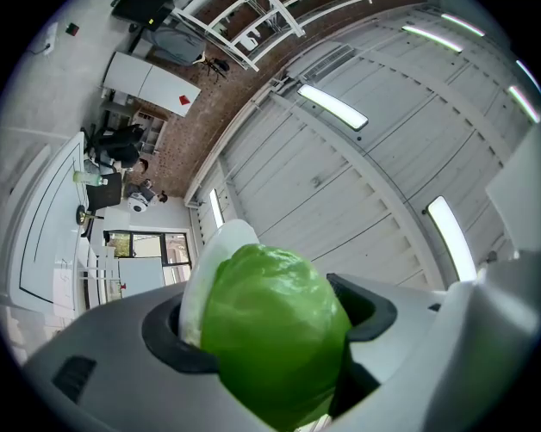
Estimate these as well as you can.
### What distance is pixel (261, 204) from the camera at? I need it in m. Leave out the unit.
2.18

### Does pixel (314, 176) lie beyond 3 m of the camera? Yes or no?
no

### Kindly provide the distance between pixel (180, 110) and pixel (261, 204). I need it in m. Leave out the unit.
2.06

